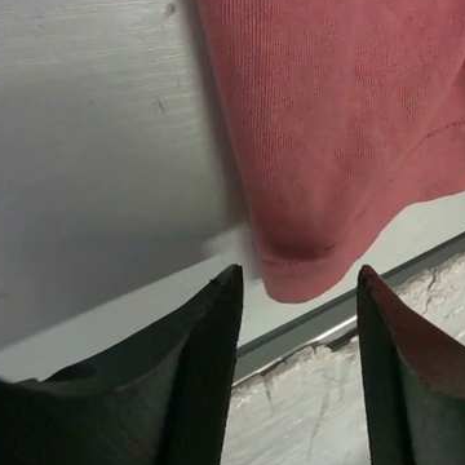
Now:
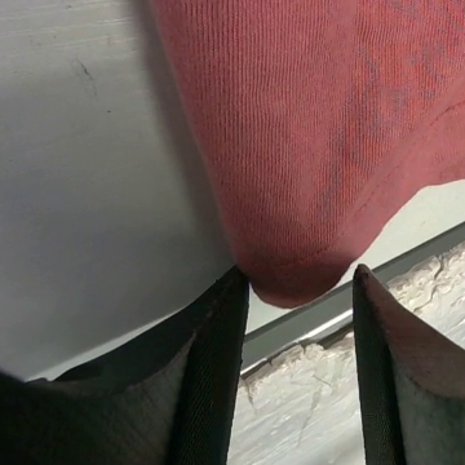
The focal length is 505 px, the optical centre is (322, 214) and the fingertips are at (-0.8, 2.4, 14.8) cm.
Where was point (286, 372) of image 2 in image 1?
[298, 371]
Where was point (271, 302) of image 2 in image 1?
[283, 300]
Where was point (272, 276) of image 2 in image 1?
[287, 272]
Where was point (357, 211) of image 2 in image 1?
[357, 216]
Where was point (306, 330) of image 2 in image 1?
[316, 332]
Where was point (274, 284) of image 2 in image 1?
[288, 281]
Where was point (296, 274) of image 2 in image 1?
[310, 271]
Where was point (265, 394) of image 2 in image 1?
[281, 391]
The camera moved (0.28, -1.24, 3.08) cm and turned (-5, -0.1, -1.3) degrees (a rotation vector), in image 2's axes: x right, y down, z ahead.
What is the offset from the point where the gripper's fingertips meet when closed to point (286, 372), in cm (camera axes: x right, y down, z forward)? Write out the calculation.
Match in image 1: (298, 371)
Lens distortion: small
With the camera's turn undone = (298, 371) rotated by (5, 0.1, 1.3) degrees = (296, 323)
Disparity in y = 323 - 372 = -49 px
Pixels from centre = 323 - 214 = 109 px
Depth = (focal length × move down - pixels from centre × move ahead) / disparity = (505 × (-1.24) - 109 × 3.08) / (-49) = (-626.2 - 335.72) / (-49) = -961.92 / (-49) = 19.6 cm
Right of the camera = (x - centre x) × depth / focal length = (286 - 322) × 19.6 / 505 = -1.4 cm
Down from the camera = (y - centre y) × depth / focal length = (372 - 214) × 19.6 / 505 = 6.1 cm
Offset = (right, down, depth) - fingertips = (-1.4, 6.1, 19.6) - (-0.8, 2.4, 14.8) = (-0.6, 3.7, 4.8) cm
Is that point where the fingertips would close? no
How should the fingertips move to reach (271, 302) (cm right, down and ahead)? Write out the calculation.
Match in image 1: (283, 300)
Lens distortion: small
With the camera's turn undone = (283, 300) rotated by (5, 0.1, 1.3) degrees = (283, 254)
Disparity in y = 254 - 302 = -48 px
Pixels from centre = 254 - 214 = 40 px
Depth = (focal length × move down - pixels from centre × move ahead) / disparity = (505 × (-1.24) - 40 × 3.08) / (-48) = (-626.2 - 123.2) / (-48) = -749.4 / (-48) = 15.6 cm
Right of the camera = (x - centre x) × depth / focal length = (271 - 322) × 15.6 / 505 = -1.6 cm
Down from the camera = (y - centre y) × depth / focal length = (302 - 214) × 15.6 / 505 = 2.7 cm
Offset = (right, down, depth) - fingertips = (-1.6, 2.7, 15.6) - (-0.8, 2.4, 14.8) = (-0.8, 0.3, 0.8) cm
Is that point where the fingertips would close? yes
